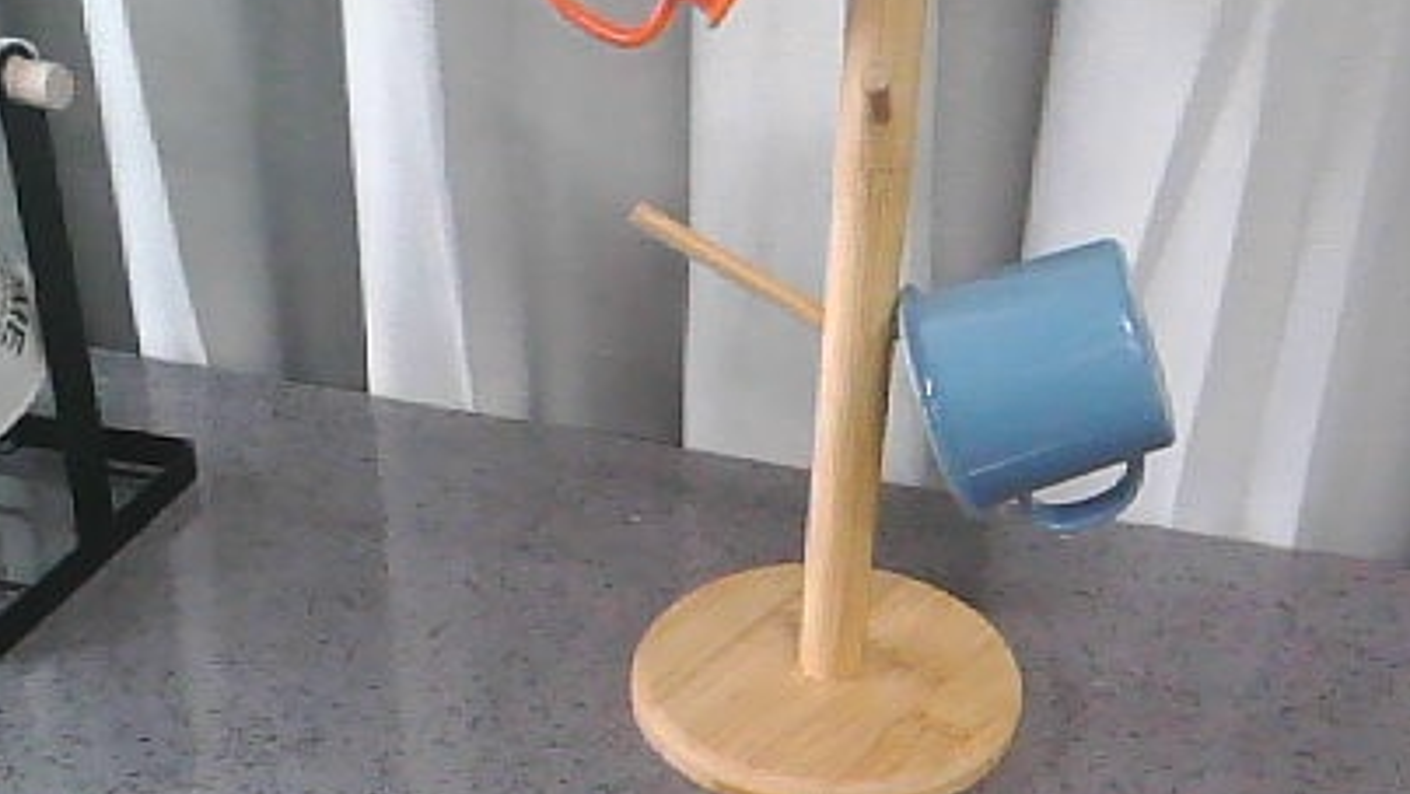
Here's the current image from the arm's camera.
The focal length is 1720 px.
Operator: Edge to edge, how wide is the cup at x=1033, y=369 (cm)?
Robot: Looks like 6.8 cm.
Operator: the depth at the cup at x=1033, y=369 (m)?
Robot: Roughly 0.491 m.
